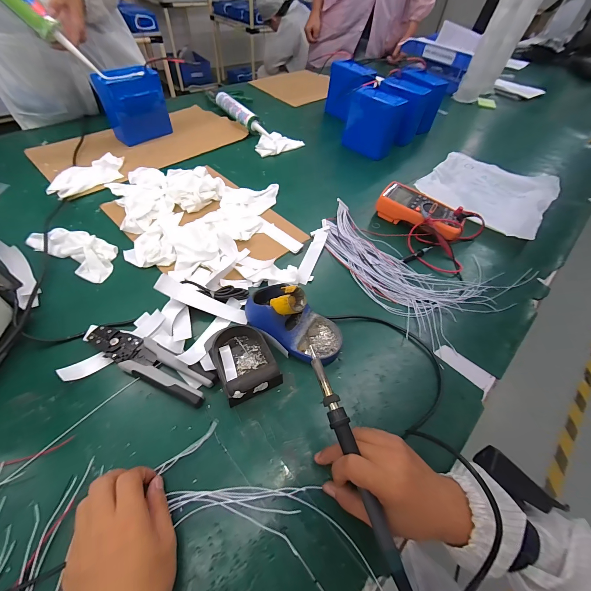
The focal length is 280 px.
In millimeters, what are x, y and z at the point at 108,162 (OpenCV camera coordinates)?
(-437, -312, 656)

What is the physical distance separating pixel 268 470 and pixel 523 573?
266 mm

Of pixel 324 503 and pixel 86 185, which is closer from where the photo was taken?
pixel 324 503

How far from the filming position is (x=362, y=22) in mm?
1253

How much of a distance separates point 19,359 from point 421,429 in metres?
0.55

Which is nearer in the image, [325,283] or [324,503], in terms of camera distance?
[324,503]

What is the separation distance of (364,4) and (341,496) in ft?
5.76

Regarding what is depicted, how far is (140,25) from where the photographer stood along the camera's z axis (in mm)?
1390

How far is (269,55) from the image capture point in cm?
179.0

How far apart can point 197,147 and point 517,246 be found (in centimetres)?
82.4

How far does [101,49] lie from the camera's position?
74.4 cm

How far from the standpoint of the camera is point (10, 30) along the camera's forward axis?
0.65m

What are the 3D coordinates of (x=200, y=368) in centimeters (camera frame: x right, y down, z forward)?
(-12.8, 9.9, 37.9)

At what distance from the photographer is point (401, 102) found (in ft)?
2.33

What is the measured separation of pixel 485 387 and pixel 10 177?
1033 mm

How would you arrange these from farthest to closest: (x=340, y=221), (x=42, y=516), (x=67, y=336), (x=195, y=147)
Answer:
(x=195, y=147)
(x=340, y=221)
(x=67, y=336)
(x=42, y=516)

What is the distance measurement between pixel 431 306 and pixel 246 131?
70.3 cm

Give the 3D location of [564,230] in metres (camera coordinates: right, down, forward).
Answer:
(0.610, -0.147, 0.629)

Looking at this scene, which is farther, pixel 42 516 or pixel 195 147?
pixel 195 147

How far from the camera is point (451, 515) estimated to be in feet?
0.87

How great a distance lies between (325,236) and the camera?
0.57 m

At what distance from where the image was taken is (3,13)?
627 mm

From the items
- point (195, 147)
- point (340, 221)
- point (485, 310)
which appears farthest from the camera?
point (195, 147)
